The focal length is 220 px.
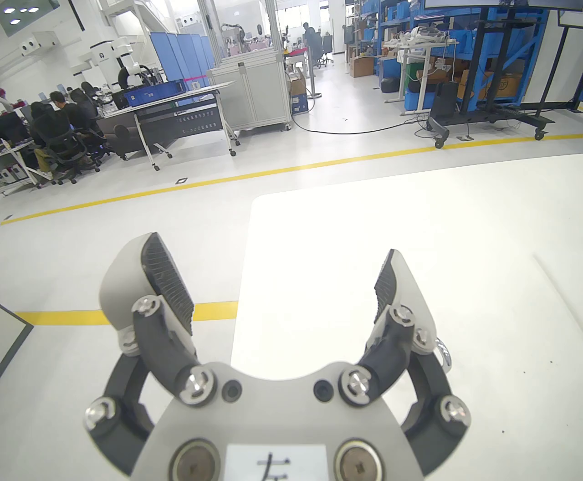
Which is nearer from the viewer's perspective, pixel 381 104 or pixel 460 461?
pixel 460 461

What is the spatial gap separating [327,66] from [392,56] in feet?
10.715

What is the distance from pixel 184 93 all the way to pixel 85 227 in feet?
5.760

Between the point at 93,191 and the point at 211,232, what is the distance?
234.2 centimetres

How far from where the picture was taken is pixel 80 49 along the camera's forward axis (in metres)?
2.916

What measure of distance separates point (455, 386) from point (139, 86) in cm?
399.6

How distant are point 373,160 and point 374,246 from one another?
6.361 feet

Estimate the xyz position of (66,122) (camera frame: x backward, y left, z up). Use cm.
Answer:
(-312.8, 340.2, 185.3)

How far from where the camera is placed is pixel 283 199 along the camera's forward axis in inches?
19.54

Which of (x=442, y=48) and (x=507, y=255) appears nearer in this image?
(x=507, y=255)

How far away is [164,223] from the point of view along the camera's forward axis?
1862 mm

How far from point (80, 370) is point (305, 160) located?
2328mm

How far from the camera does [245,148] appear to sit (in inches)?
109.79

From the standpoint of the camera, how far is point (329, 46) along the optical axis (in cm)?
574.3

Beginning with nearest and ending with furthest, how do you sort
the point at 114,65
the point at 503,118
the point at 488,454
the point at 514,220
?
the point at 488,454, the point at 514,220, the point at 503,118, the point at 114,65

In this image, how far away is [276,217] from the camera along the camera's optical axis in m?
0.457

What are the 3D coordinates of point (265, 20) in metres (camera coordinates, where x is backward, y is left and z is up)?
(-2.638, 0.231, 2.842)

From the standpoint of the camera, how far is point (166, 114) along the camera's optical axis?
2.528 metres

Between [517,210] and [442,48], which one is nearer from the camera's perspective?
[517,210]

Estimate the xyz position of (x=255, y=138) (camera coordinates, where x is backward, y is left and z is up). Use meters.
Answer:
(-2.992, 0.378, 1.418)

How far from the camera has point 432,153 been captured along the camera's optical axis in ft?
6.215

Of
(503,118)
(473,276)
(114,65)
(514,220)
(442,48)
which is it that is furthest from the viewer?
(114,65)

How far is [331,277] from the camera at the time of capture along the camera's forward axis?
33.6 cm
